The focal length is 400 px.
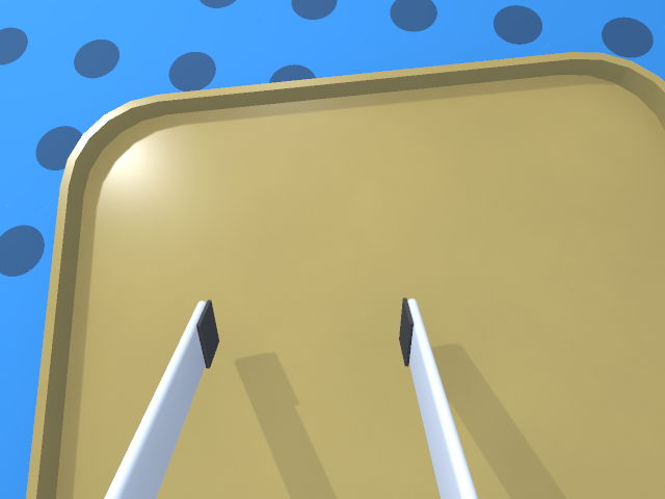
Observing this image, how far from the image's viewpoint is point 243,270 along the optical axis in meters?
0.174

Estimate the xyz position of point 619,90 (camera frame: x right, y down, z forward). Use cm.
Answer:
(13.7, -7.5, 18.8)

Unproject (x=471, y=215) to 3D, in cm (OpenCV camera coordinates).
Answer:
(6.2, -1.5, 17.5)

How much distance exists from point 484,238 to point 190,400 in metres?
0.132

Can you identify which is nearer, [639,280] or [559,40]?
[639,280]

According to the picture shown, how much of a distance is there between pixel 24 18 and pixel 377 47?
7.79 inches

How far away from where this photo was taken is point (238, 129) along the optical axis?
192 millimetres

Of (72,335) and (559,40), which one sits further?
(559,40)

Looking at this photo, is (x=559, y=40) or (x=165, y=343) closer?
(x=165, y=343)

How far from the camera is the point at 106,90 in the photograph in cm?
20.6

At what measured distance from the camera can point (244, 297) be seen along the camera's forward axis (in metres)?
0.170

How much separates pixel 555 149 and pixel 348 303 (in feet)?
0.390

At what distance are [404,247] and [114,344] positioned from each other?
0.429 ft

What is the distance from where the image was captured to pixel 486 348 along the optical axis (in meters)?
0.160

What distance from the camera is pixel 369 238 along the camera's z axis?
0.574ft

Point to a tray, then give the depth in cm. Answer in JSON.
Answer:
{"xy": [327, 268], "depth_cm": 17.2}

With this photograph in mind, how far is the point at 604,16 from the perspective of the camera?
0.204 meters

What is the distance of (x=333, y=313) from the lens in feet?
0.548
